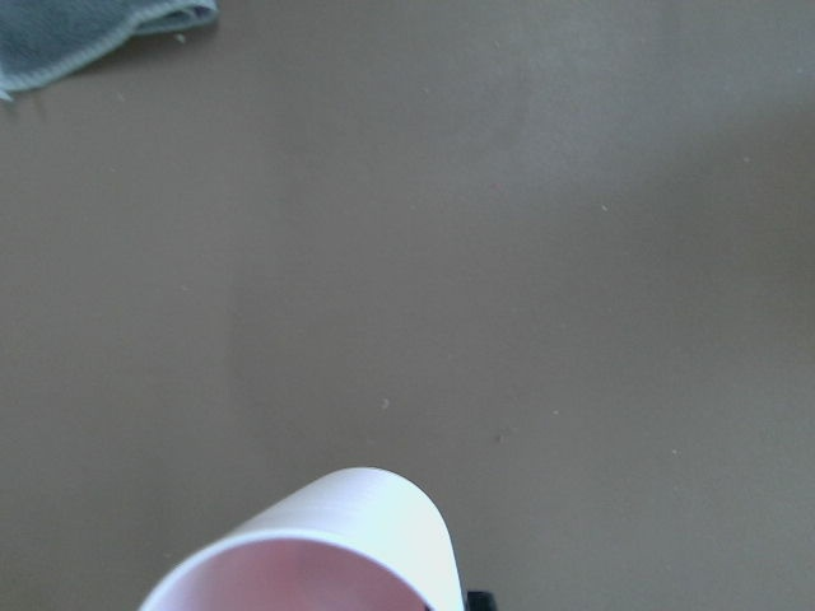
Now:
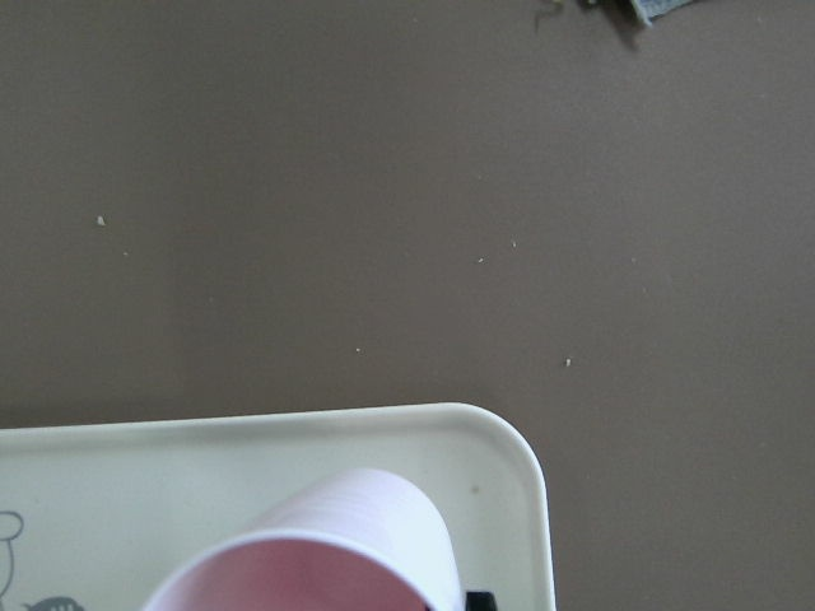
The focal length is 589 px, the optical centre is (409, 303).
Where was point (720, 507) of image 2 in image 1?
[32, 537]
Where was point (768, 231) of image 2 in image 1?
[103, 294]
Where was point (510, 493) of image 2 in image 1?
out of view
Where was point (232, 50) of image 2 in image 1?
out of view
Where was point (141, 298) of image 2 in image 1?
out of view
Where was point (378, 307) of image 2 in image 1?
out of view
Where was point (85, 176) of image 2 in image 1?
out of view
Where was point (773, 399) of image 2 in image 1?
[86, 445]
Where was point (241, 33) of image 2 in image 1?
out of view
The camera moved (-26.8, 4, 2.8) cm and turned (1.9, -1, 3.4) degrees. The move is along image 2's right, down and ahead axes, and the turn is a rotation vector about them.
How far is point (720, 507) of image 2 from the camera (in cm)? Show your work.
Same point in image 1: (32, 537)
Lens distortion: small
Corrected for the turn = (32, 537) rotated by (-1.9, 1, -3.4) degrees = (56, 579)
Parallax in x = 56 − 720 = -664 px
Pixels from centre = 56 − 409 = -353 px
Depth = (focal length × move right − pixels from centre × move ahead) ÷ parallax = (589 × (-26.8) − (-353) × 2.8) ÷ (-664) = (-15785.2 − (-988.4)) ÷ (-664) = -14796.8 ÷ (-664) = 22.3 cm
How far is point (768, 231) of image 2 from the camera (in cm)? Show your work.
Same point in image 1: (103, 294)
Lens distortion: small
Corrected for the turn = (103, 294) rotated by (-1.9, 1, -3.4) degrees = (116, 331)
Parallax in x = 116 − 768 = -652 px
Pixels from centre = 116 − 409 = -293 px
Depth = (focal length × move right − pixels from centre × move ahead) ÷ parallax = (589 × (-26.8) − (-293) × 2.8) ÷ (-652) = (-15785.2 − (-820.4)) ÷ (-652) = -14964.8 ÷ (-652) = 23.0 cm
